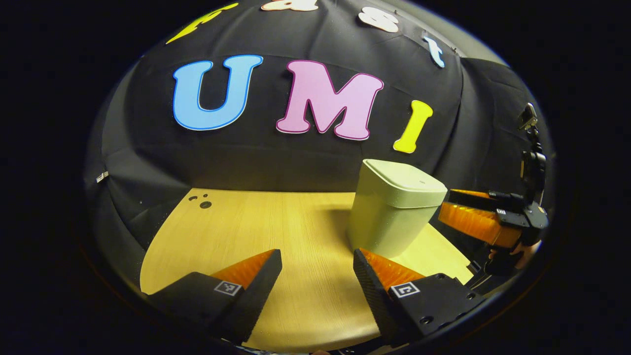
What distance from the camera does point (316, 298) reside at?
270mm

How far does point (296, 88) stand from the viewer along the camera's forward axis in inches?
15.59

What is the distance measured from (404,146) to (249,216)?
69.1 cm

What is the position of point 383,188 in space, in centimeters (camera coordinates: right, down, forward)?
(14.1, 1.7, 30.5)

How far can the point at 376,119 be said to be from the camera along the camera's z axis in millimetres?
499

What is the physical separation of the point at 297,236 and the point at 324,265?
14.0 centimetres

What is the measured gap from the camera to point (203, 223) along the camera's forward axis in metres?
0.428

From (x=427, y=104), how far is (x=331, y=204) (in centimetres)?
67.3

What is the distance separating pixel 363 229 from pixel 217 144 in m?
0.548

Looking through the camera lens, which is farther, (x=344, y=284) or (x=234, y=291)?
(x=344, y=284)

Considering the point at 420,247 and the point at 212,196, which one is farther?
the point at 212,196

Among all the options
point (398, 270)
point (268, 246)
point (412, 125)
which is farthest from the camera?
point (412, 125)

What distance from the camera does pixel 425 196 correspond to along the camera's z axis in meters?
0.286

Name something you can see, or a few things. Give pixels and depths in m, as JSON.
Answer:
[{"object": "pale green desktop bin", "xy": [392, 217], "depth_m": 0.306}, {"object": "wooden table", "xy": [246, 226], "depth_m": 0.470}]

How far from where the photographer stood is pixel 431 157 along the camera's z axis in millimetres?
660

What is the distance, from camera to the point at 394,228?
12.64 inches

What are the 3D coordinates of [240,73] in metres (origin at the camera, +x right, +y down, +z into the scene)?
(-0.219, -0.359, 0.320)

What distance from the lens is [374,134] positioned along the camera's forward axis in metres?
0.530
